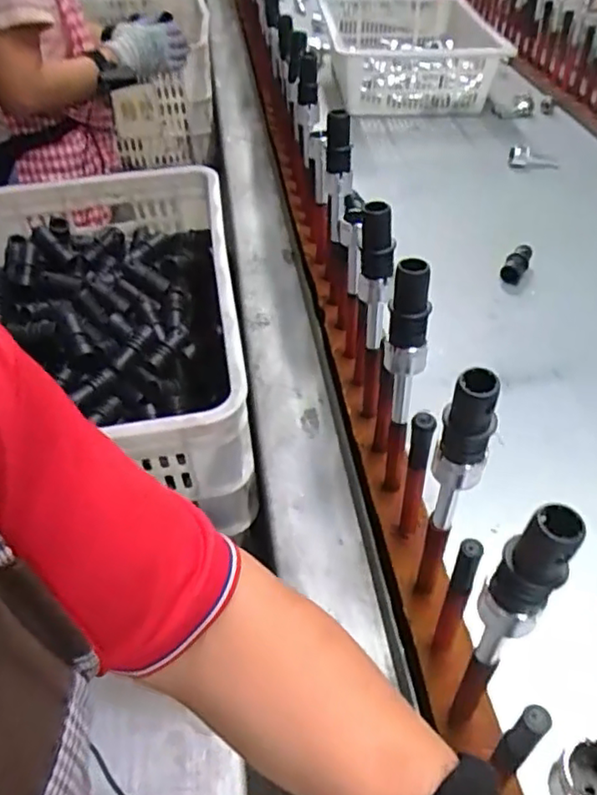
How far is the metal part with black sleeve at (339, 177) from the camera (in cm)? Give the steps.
Endpoints: (338, 109), (338, 242)
Real size ~ 14.9 cm
Size in pixels = 242 - 109 = 133 px
Focal length ~ 640 px
Depth = focal length * real size / size in pixels = 640 * 14.9 / 133 = 71.7 cm
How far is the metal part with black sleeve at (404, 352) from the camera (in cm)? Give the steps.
Endpoints: (415, 258), (398, 425)
Real size ~ 13.0 cm
Size in pixels = sqrt((415 - 398)**2 + (425 - 258)**2) = 168 px
Depth = focal length * real size / size in pixels = 640 * 13.0 / 168 = 49.5 cm
